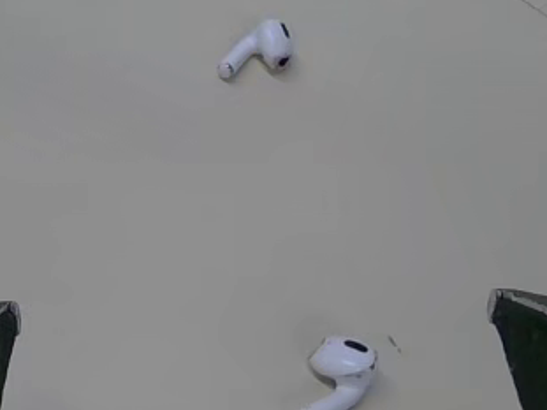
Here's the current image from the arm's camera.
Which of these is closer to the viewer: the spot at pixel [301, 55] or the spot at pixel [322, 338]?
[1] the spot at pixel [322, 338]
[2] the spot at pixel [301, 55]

1

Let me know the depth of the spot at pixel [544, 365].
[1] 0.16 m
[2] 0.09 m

2

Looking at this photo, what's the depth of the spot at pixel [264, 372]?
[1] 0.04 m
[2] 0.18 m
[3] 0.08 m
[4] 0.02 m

2

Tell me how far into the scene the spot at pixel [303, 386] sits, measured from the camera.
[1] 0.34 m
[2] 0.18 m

2

